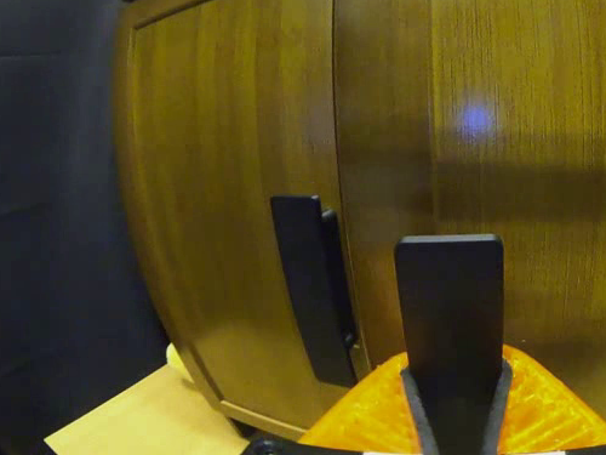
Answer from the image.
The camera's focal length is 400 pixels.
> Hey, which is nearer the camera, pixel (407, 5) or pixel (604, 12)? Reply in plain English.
Of pixel (407, 5) and pixel (604, 12), the lower depth value goes to pixel (604, 12).
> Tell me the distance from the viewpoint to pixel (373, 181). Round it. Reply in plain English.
The z-distance from the camera to pixel (373, 181) is 6 inches.
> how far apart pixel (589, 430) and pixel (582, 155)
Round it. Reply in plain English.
A string stretched from pixel (589, 430) to pixel (582, 155) would measure 4 inches.
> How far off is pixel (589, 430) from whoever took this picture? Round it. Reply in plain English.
Pixel (589, 430) lies at roughly 3 inches from the camera.
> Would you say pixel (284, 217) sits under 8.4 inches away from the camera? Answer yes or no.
yes
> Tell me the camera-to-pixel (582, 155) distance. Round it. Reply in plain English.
The estimated depth of pixel (582, 155) from the camera is 4 inches.
